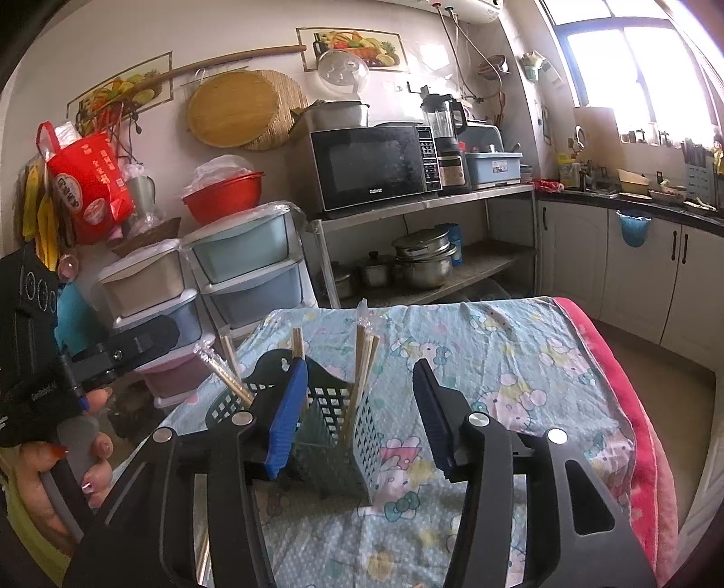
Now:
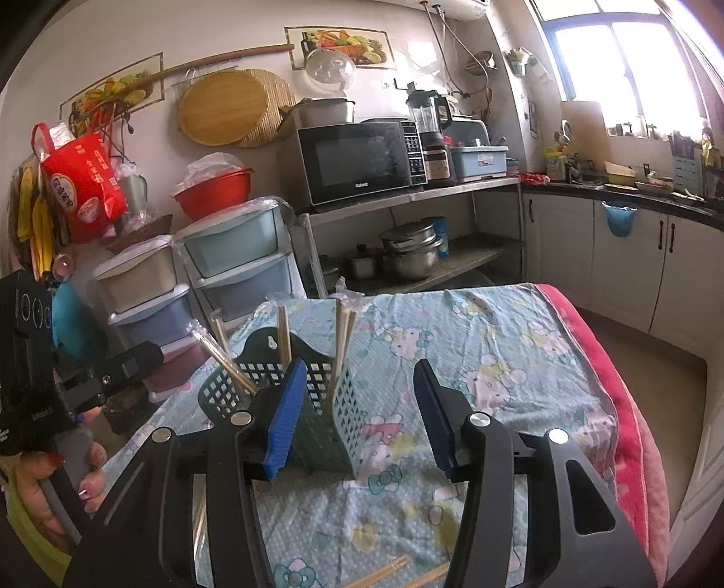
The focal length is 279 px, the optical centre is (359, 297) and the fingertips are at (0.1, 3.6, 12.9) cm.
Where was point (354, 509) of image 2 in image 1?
[369, 537]
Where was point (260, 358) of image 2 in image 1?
[271, 379]
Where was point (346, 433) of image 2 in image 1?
[365, 462]
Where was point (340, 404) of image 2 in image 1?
[359, 434]
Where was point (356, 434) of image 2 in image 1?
[373, 460]
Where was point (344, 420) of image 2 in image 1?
[363, 449]
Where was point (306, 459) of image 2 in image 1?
[318, 482]
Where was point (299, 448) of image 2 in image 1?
[309, 469]
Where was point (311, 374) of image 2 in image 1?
[328, 399]
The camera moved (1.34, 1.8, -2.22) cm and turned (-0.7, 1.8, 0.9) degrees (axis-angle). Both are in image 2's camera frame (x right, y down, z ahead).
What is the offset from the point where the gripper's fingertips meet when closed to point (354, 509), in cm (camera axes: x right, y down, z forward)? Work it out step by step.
In image 1: (369, 537)
Lens distortion: too large to triangulate
Depth by eye ≈ 22.6 cm
Right of the camera ≈ -0.6 cm
Down from the camera ≈ 22.0 cm
Offset = (right, down, depth) − fingertips = (-0.6, 22.0, 22.6) − (0.1, 3.6, 12.9) = (-0.7, 18.4, 9.7) cm
Between the fingers? no
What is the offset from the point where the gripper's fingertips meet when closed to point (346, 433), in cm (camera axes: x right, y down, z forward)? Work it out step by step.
In image 1: (365, 462)
Lens distortion: too large to triangulate
Depth by eye ≈ 25.8 cm
Right of the camera ≈ -1.3 cm
Down from the camera ≈ 13.8 cm
Offset = (right, down, depth) − fingertips = (-1.3, 13.8, 25.8) − (0.1, 3.6, 12.9) = (-1.4, 10.2, 12.9) cm
Between the fingers? no
